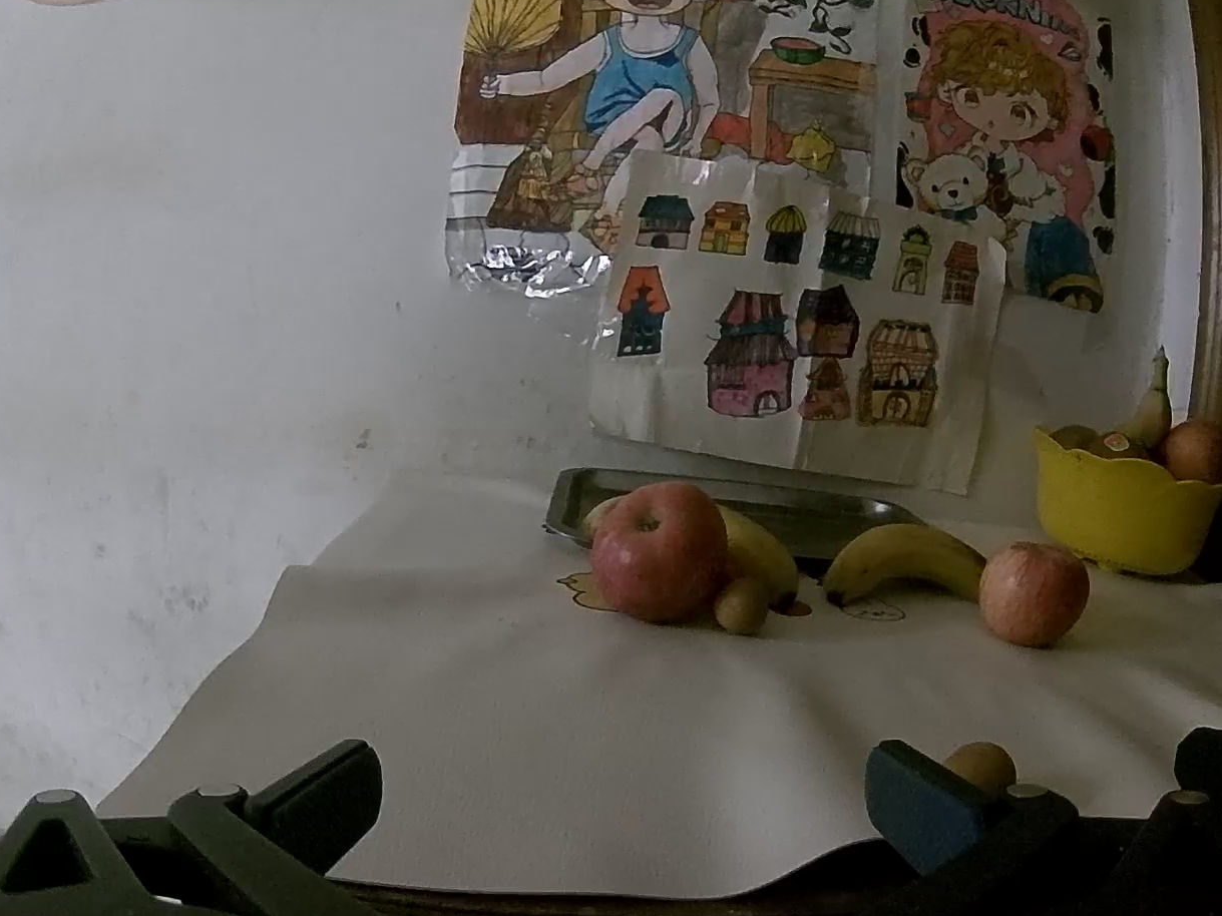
Prompt: If a pointer moved straight across the picture from left to right, would it pass the apple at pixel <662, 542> before the banana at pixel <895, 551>?
Response: yes

Prompt: If I poke the left side of the apple, as seen in the image, does it move closer to the brown fruit at pixel <1196, 448>?
Response: yes

Prompt: Suppose a light puff of air blows the brown fruit at pixel <1196, 448> slightly toward the camera's left. Do the brown fruit at pixel <1196, 448> and the banana end up closer together or further apart?
Response: closer together

